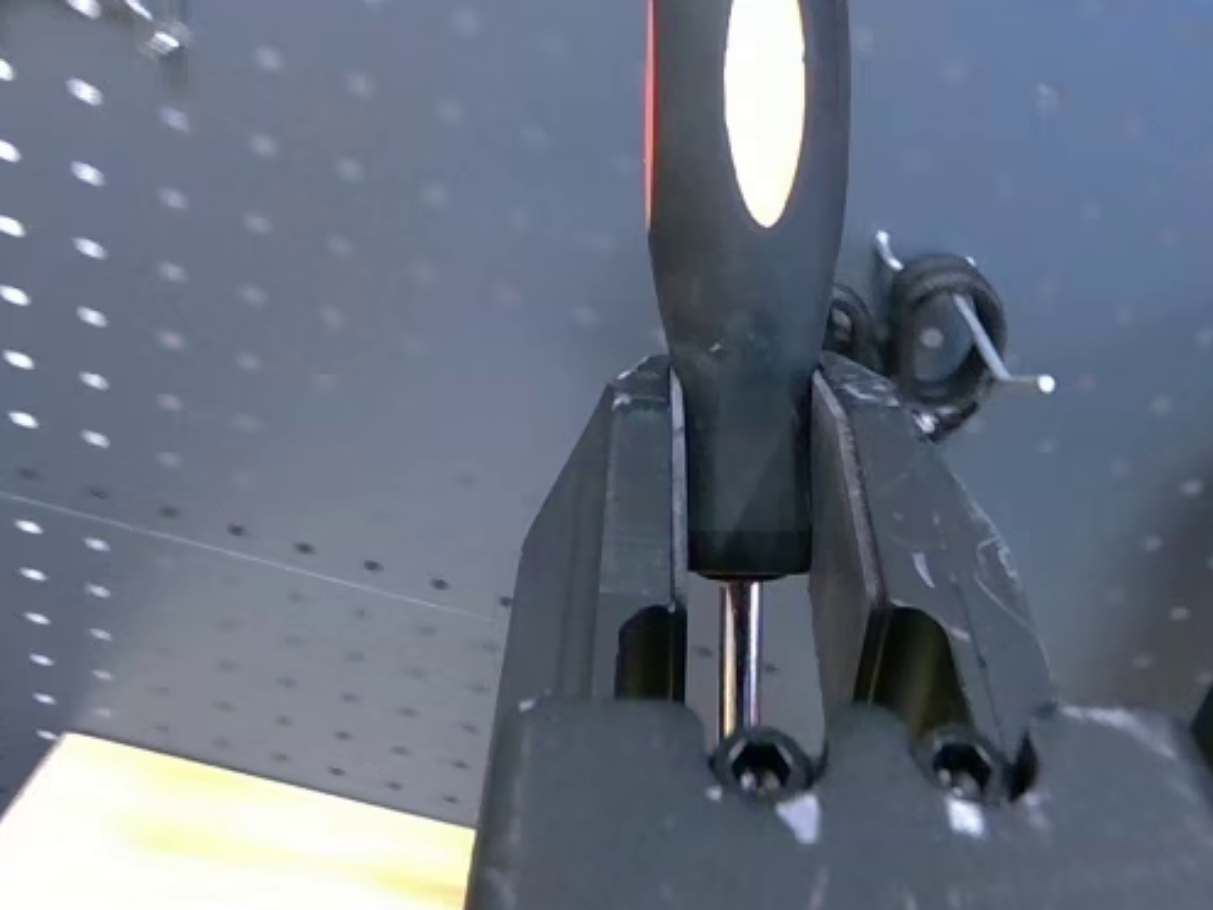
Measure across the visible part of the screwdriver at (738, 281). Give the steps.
Actual size ≈ 2.1 cm
Edge pixels: (654, 281), (830, 281)
Size in pixels = 830 - 654 = 176 px
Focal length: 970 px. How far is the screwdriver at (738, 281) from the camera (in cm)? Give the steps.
Depth = focal length · actual size / size in pixels = 970 · 2.1 / 176 = 11.6 cm
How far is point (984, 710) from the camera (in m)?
0.070
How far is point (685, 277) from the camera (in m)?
0.112
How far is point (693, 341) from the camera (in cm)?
11.2
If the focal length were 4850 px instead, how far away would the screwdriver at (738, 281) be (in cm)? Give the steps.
Depth = focal length · actual size / size in pixels = 4850 · 2.1 / 176 = 57.9 cm
